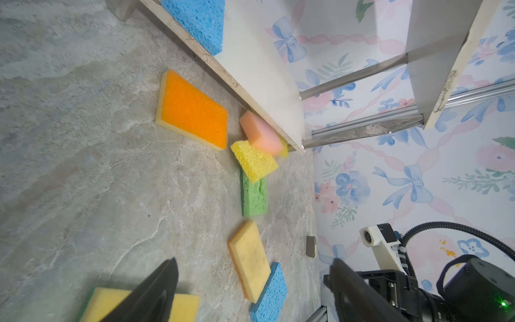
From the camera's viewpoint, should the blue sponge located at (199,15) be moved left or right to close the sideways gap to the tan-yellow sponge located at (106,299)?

left

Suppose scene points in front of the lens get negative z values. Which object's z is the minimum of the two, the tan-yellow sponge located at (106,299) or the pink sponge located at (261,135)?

the pink sponge

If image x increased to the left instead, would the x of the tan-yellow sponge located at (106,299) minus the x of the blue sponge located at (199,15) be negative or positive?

positive

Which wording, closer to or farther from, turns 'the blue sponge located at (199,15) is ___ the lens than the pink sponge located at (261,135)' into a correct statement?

closer to

